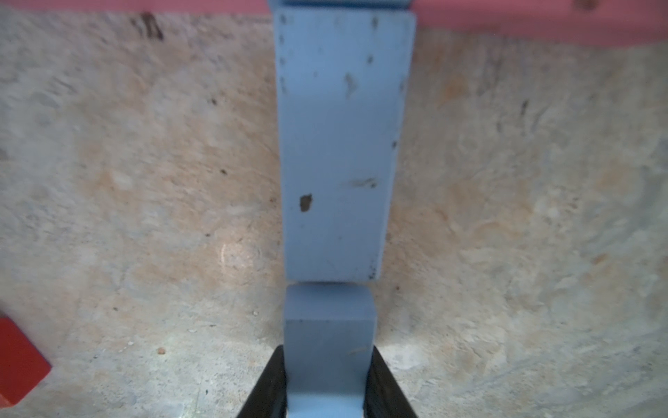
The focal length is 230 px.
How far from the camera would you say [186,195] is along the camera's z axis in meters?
0.074

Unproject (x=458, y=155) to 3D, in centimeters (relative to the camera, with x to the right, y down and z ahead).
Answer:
(4.1, -1.9, 7.1)

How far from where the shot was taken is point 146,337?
0.097m

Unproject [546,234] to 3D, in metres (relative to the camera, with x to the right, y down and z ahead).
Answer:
(0.079, 0.004, 0.083)

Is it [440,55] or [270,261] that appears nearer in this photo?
[440,55]

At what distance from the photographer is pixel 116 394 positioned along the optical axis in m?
0.111

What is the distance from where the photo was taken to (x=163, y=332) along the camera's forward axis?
0.096m

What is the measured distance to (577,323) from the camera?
0.326 feet

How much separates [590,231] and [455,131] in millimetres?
63

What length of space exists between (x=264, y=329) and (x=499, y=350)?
0.104 meters

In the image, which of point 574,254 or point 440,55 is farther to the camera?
point 574,254

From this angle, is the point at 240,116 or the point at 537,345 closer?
the point at 240,116

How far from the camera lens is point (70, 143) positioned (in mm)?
68

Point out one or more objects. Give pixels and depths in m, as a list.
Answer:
- block (328, 336): 0.071 m

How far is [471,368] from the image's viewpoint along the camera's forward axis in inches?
4.29

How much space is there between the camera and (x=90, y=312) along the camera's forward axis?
9.2 cm

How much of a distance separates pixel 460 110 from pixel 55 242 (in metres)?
0.136

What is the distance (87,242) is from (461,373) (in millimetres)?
160
